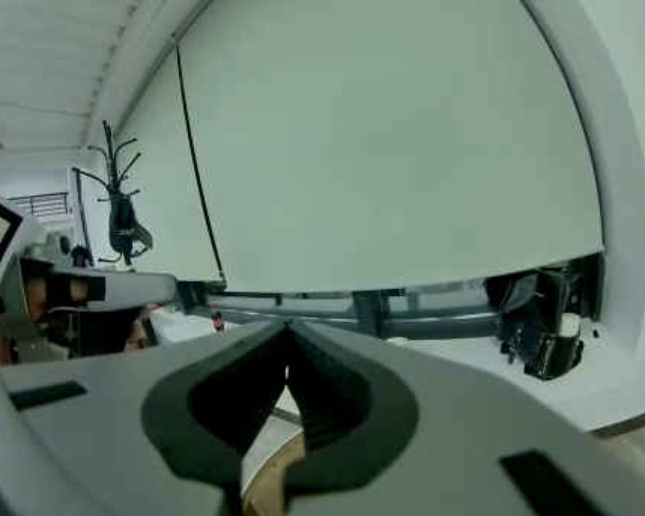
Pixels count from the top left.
depth of the spot at pixel (179,51): 1009 millimetres
measured distance the spot at pixel (286,256) to the spot at pixel (179,51): 1664 millimetres
the spot at pixel (286,256) z distance from camera: 1045 millimetres
the spot at pixel (259,224) vs the spot at pixel (475,74) nearer: The spot at pixel (475,74)
